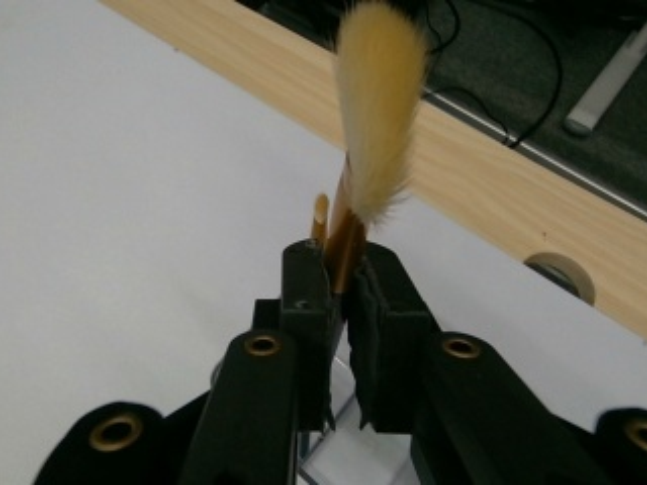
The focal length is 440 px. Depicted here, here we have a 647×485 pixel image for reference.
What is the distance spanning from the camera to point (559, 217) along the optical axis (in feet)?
1.086

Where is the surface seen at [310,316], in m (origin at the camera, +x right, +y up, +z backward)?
(-0.002, -0.013, -0.076)

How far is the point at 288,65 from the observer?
39.6cm

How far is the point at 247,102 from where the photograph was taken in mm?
346

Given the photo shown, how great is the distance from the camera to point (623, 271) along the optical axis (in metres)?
0.312

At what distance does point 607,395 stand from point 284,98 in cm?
30.9

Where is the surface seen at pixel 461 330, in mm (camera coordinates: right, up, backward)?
(82, -52, -268)

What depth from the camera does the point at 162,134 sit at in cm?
33.1

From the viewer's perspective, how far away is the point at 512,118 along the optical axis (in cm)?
124.0

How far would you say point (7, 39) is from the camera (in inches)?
14.82

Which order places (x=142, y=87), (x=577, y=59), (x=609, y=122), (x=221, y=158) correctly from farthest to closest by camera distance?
(x=577, y=59) > (x=609, y=122) > (x=142, y=87) > (x=221, y=158)

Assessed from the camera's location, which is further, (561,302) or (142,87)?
(142,87)

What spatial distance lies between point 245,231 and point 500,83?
122.6 centimetres

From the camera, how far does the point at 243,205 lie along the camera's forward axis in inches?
11.95

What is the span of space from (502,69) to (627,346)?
123.9 cm

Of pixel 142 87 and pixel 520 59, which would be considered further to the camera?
pixel 520 59

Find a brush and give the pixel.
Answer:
[364,160]
